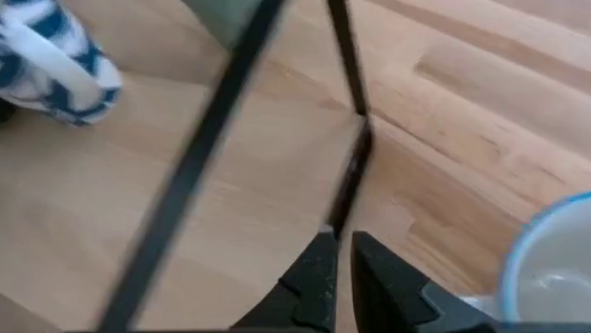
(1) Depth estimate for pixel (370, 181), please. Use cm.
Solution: 28.5 cm.
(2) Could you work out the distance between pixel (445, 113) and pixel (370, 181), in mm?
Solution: 76 mm.
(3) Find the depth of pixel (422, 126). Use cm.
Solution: 29.1 cm.
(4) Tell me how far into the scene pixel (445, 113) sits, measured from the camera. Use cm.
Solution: 29.0 cm.
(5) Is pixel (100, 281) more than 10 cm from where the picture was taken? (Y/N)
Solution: Y.
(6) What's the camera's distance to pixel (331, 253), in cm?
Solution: 8.7 cm.
